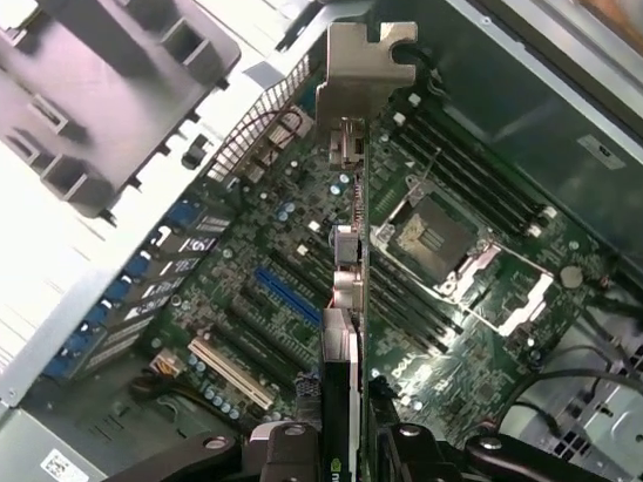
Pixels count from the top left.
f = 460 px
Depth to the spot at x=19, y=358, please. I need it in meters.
0.249 meters
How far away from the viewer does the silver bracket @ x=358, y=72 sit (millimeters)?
120 millimeters
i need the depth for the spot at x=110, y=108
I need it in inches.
16.3 inches
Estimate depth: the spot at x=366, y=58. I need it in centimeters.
12.1 centimeters
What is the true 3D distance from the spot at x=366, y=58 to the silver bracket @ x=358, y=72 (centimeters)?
0.4 centimeters
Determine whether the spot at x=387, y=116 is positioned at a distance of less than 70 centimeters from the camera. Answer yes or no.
Yes
